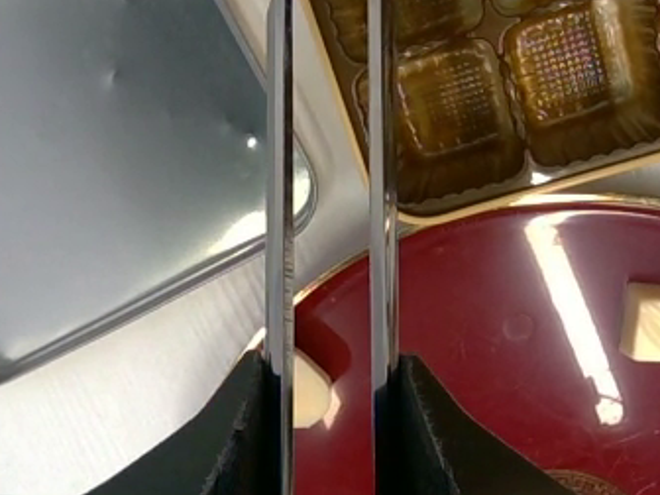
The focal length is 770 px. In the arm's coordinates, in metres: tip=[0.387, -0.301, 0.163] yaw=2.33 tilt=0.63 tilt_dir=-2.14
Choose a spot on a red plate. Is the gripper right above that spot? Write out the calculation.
Red plate: pixel (511, 293)
Where the gripper would land: (399, 227)
Offset right in the image ≈ 0.042 m
Offset up in the image ≈ -0.024 m
Image right, in the arm's axes = (cos(yaw), sin(yaw)) = (cos(2.33), sin(2.33)) = (-0.688, 0.725)
Image up, in the arm's axes = (-sin(yaw), cos(yaw)) = (-0.725, -0.688)
Move = offset right * image right + offset up * image up = 0.042 * (-0.688, 0.725) + (-0.024) * (-0.725, -0.688) = (-0.011, 0.047) m
Target = tip + move = (0.387, -0.301) + (-0.011, 0.047) = (0.376, -0.254) m
Distance to move = sqrt((-0.011)^2 + 0.047^2) = 0.048 m
Lined up (within 0.02 m)? 0.048 >= 0.02, so no
